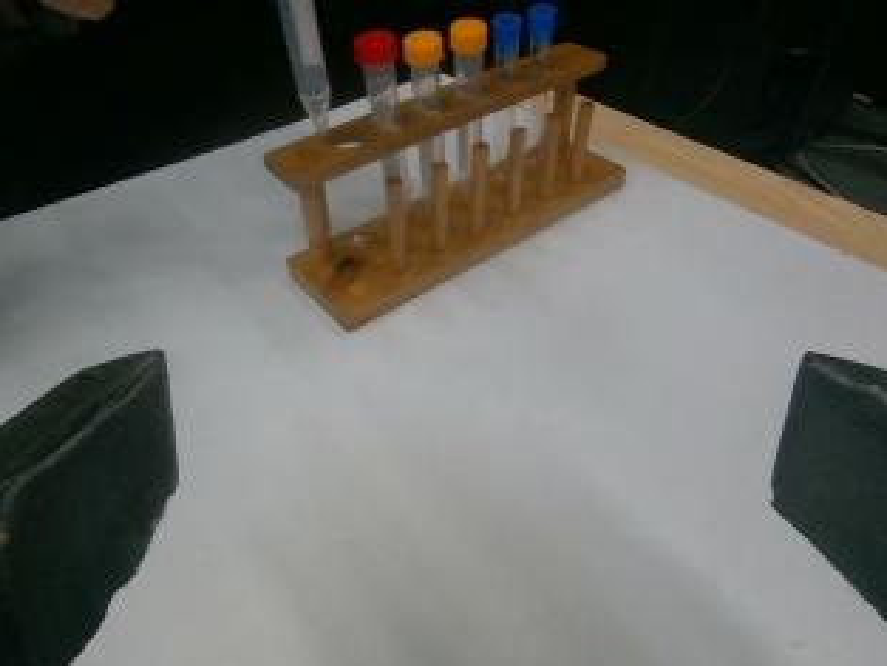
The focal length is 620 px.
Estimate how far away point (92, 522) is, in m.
0.068
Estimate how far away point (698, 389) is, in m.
0.307
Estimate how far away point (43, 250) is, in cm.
41.7
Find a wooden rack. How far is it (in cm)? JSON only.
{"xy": [364, 267], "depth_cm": 36.7}
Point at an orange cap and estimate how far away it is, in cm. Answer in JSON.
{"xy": [466, 32], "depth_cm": 33.7}
